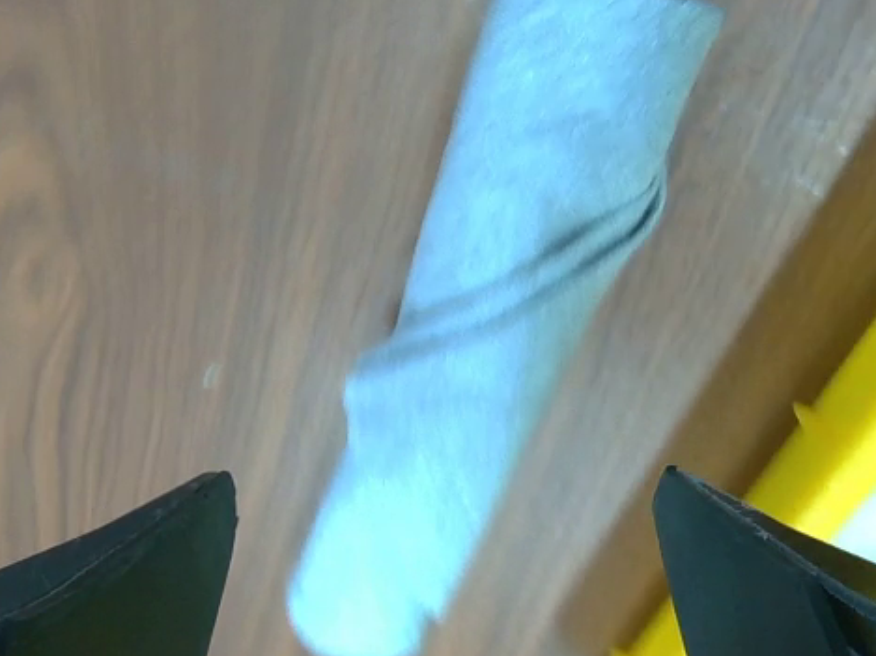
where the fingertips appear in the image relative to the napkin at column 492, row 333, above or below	below
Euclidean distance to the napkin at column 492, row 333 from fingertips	6.9 cm
